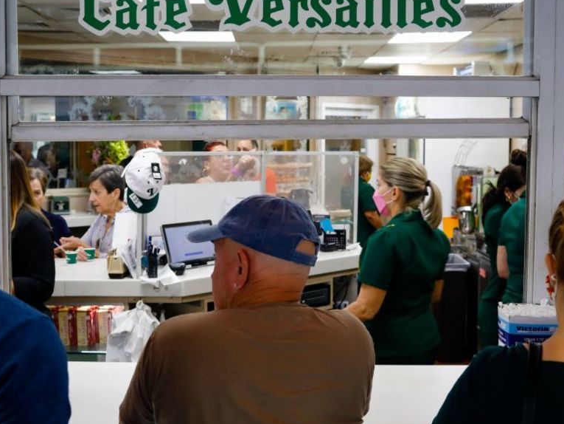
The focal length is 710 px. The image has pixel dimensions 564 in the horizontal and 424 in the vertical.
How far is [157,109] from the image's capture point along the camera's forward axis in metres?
2.11

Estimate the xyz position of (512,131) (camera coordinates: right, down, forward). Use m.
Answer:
(0.68, -0.24, 2.12)

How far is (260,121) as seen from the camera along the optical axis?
2057 millimetres

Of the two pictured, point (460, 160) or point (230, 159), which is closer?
point (230, 159)

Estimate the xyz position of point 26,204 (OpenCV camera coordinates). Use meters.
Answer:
(-1.09, -0.03, 2.97)

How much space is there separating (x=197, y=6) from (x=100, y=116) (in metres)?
0.43

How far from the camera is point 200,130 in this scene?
2.04m

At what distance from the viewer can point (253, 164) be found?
5.52 m

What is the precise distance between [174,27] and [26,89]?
1.53 feet

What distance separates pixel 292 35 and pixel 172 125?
0.44 meters

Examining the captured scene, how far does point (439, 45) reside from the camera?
7.06 feet

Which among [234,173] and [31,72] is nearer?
[31,72]

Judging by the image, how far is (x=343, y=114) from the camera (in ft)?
20.1

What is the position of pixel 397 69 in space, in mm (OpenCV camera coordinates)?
(360, -446, 2220)

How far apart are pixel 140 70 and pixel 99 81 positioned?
0.40 ft

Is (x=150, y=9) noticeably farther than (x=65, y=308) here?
No

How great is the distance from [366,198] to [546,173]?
3.68 meters

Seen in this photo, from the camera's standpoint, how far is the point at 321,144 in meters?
7.21

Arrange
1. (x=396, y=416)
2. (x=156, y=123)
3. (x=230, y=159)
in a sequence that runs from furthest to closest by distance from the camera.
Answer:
1. (x=230, y=159)
2. (x=156, y=123)
3. (x=396, y=416)

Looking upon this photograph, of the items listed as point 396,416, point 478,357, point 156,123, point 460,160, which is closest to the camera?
point 478,357

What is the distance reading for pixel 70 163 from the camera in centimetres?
829

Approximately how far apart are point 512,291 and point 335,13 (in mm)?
2057

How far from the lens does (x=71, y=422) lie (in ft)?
5.52
